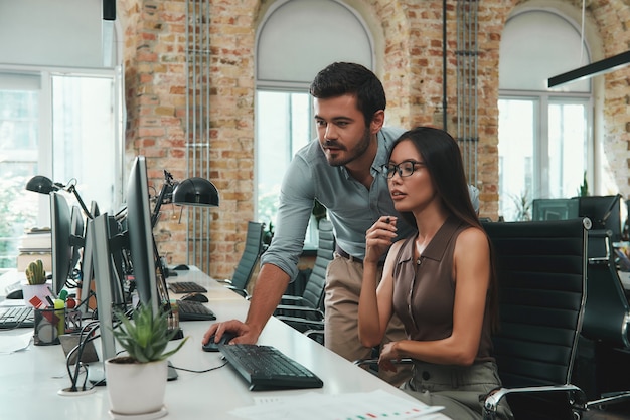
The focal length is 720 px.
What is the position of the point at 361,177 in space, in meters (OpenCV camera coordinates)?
(0.16, -0.11, 2.53)

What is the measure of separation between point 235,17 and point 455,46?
6.48 ft

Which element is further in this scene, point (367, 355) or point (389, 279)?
point (367, 355)

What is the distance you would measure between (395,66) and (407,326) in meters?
4.68

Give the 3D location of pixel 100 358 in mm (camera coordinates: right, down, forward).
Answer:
(-554, 383, 1864)

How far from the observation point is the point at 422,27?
6.32 metres

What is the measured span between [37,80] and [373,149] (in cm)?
461

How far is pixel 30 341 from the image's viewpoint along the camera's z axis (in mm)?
2170

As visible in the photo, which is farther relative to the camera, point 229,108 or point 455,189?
point 229,108

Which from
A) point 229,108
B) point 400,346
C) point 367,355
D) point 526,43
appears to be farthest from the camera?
point 526,43

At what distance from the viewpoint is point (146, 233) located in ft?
4.92

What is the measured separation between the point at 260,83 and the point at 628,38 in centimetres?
368

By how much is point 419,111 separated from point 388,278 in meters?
4.27

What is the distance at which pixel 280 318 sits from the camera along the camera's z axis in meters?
3.38

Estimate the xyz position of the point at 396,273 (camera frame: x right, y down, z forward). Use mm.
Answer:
(244, 192, 2178)

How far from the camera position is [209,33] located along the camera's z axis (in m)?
5.77

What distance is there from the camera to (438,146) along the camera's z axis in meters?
2.01

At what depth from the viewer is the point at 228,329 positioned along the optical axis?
6.59 feet

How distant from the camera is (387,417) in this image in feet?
4.18

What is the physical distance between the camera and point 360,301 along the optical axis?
2154mm

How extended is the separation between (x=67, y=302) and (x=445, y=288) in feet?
4.05

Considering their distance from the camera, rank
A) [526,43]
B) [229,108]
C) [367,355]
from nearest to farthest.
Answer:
[367,355] < [229,108] < [526,43]

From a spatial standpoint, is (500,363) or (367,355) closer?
(500,363)
